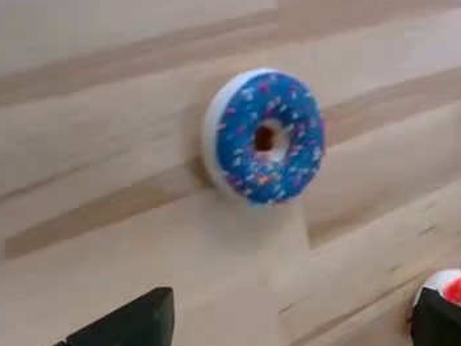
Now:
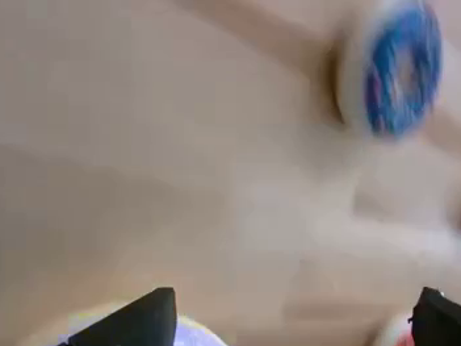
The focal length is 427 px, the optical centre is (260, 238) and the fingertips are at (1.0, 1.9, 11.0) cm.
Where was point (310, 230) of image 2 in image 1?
[273, 287]
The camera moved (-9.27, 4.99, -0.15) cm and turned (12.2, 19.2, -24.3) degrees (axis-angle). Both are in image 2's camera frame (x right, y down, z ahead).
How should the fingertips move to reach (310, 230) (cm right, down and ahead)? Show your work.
In image 1: (273, 287)
Lens distortion: small
Without the rotation = (273, 287) rotated by (-12.2, -19.2, 24.3) degrees = (82, 355)
Disparity in x = 82 - 310 = -228 px
Pixels from centre = 82 - 260 = -178 px
Depth = (focal length * move right - pixels from centre * move ahead) / disparity = (427 * (-9.27) - (-178) * (-0.15)) / (-228) = (-3958.29 - 26.7) / (-228) = -3984.99 / (-228) = 17.5 cm
Right of the camera = (x - centre x) * depth / focal length = (310 - 260) * 17.5 / 427 = 2.0 cm
Down from the camera = (y - centre y) * depth / focal length = (230 - 238) * 17.5 / 427 = -0.3 cm
From the fingertips = (right, down, depth) - fingertips = (2.0, -0.3, 17.5) - (1.0, 1.9, 11.0) = (1.0, -2.2, 6.5) cm
Between the fingers? no
